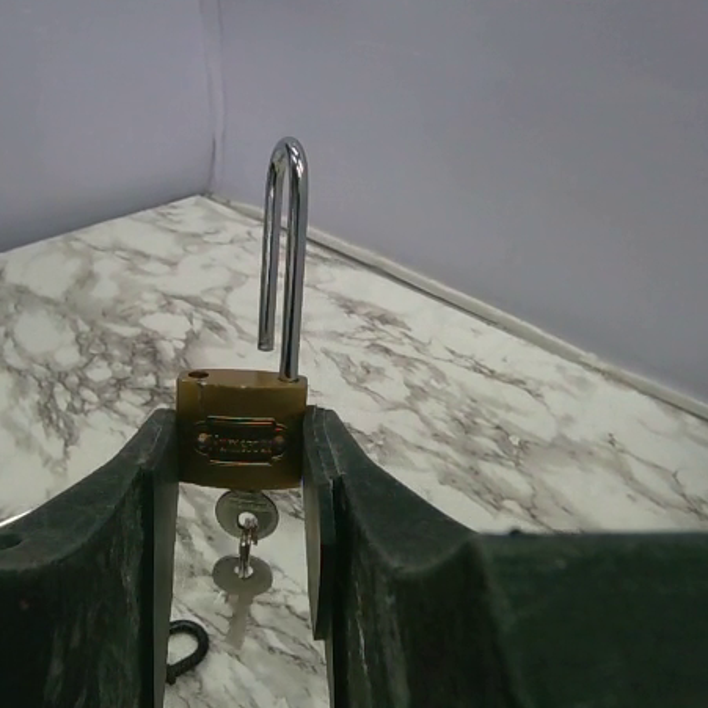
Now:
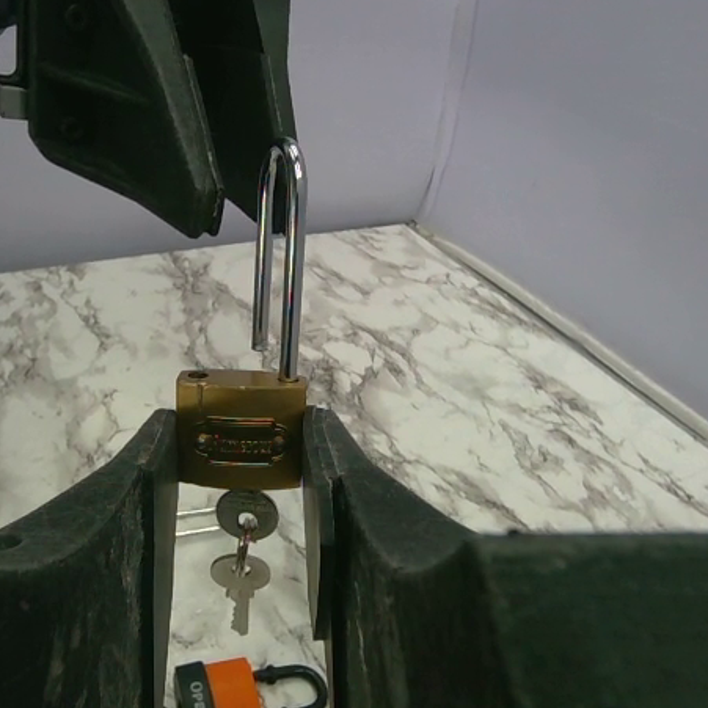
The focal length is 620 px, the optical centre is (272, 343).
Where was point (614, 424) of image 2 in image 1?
[421, 328]
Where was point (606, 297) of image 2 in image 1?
[391, 220]
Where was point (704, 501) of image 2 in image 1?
[504, 372]
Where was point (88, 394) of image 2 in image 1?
out of view
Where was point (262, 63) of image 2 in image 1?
moved
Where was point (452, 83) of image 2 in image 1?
[211, 49]
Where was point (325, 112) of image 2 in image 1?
[91, 93]
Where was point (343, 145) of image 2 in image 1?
[117, 125]
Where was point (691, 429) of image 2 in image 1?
[484, 317]
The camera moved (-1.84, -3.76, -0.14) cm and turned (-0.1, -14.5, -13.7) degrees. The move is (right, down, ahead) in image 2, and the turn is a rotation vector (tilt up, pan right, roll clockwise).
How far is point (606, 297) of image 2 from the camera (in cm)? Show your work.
In image 1: (391, 220)
Lens distortion: small
Without the rotation = (391, 220) rotated by (0.1, 14.5, 13.7) degrees = (594, 262)
Parallax in y = 262 - 297 = -35 px
Pixels from centre = 262 - 343 = -81 px
Depth = (focal length * move down - pixels from centre * move ahead) / parallax = (620 * (-3.76) - (-81) * (-0.14)) / (-35) = (-2331.2 - 11.34) / (-35) = -2342.54 / (-35) = 66.9 cm
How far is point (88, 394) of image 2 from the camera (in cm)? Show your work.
In image 1: out of view, so can't triangulate
Depth ~ 54.5 cm
